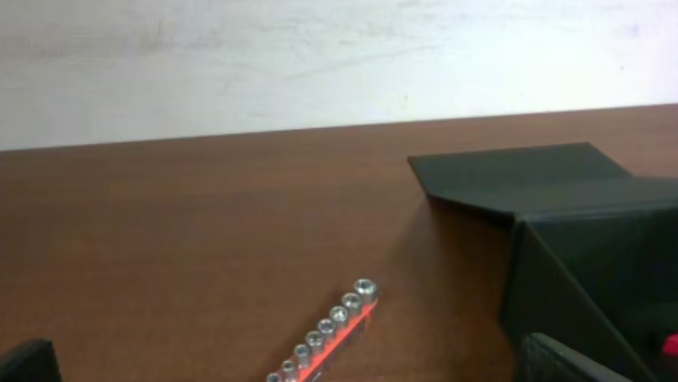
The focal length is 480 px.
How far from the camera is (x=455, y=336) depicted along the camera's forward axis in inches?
12.91

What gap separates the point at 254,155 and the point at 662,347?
0.415m

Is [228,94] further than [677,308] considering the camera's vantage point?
Yes

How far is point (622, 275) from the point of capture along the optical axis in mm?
327

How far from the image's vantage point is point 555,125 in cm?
61.5

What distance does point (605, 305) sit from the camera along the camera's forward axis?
0.338m

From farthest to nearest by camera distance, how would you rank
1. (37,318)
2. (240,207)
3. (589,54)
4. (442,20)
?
1. (589,54)
2. (442,20)
3. (240,207)
4. (37,318)

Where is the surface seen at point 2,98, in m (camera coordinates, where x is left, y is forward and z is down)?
(0.426, 0.565, -0.117)

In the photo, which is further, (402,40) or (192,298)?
(402,40)

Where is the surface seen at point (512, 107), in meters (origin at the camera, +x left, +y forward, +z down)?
(-0.220, 0.645, -0.107)

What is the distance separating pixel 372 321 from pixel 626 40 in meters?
0.502

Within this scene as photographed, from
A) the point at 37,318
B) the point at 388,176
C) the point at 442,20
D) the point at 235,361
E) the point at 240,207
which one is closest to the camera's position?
the point at 235,361

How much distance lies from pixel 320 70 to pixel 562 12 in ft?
0.948

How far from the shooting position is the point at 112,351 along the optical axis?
314 mm

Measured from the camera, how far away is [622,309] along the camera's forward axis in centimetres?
34.1

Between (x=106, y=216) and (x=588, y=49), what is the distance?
1.929 ft

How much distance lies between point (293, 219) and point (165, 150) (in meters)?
0.234

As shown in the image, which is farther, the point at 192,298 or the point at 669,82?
the point at 669,82

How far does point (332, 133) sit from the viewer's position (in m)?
0.616

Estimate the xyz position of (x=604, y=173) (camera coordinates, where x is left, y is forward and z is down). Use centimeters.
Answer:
(-26.2, 50.8, -1.8)

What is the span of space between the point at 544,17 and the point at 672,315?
1.253 feet

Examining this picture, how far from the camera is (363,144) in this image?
583mm

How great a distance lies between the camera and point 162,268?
391 mm
